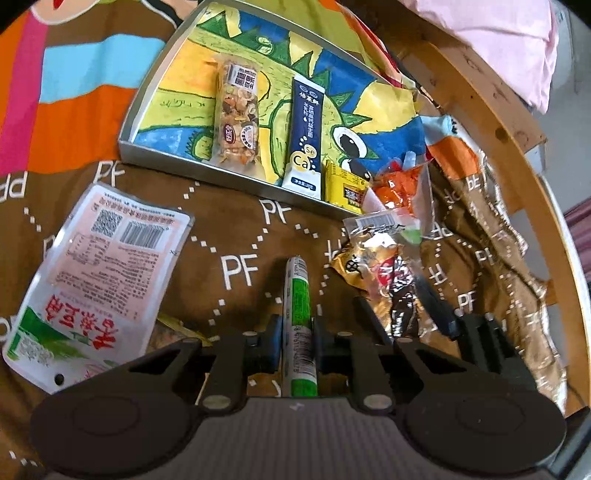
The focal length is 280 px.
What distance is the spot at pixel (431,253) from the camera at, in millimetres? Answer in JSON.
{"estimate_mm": 335}
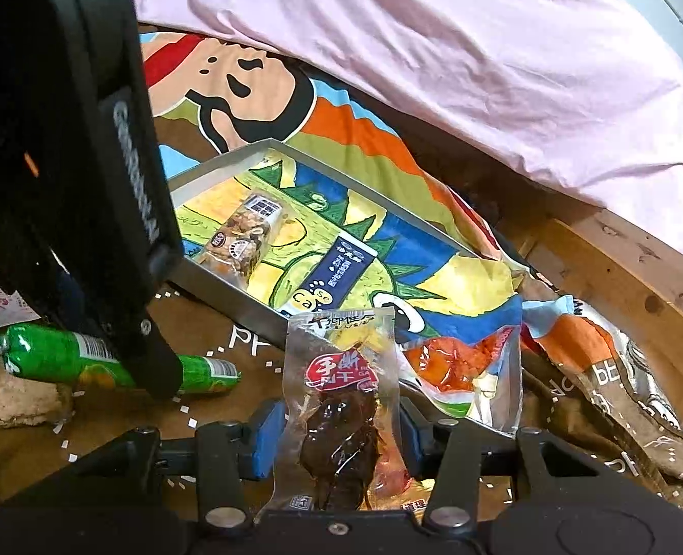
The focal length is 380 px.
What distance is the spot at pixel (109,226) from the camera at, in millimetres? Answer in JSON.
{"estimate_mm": 70}
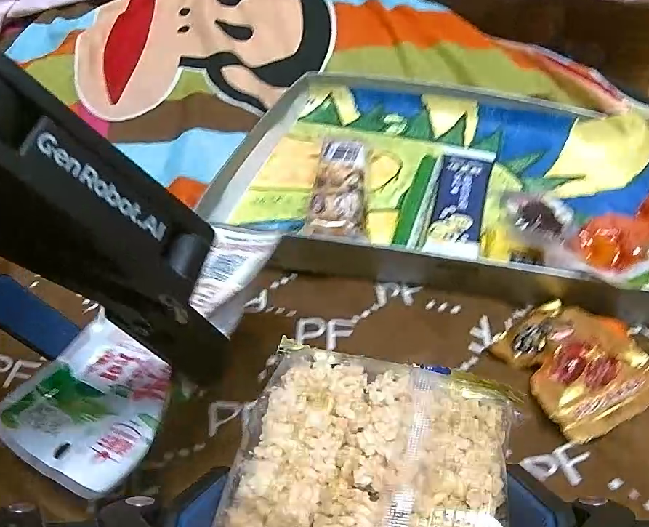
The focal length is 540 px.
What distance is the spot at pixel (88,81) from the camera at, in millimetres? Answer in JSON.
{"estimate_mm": 507}
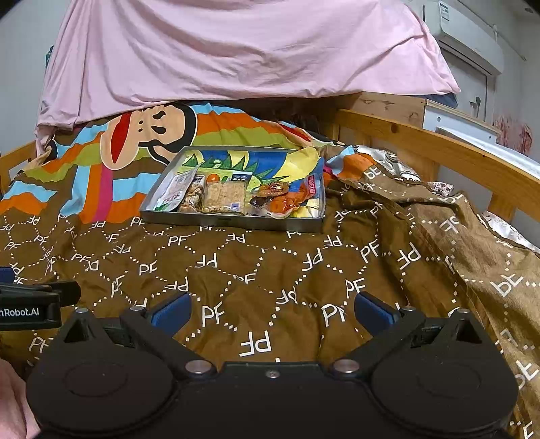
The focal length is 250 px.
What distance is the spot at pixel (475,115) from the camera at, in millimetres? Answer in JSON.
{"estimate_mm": 1252}
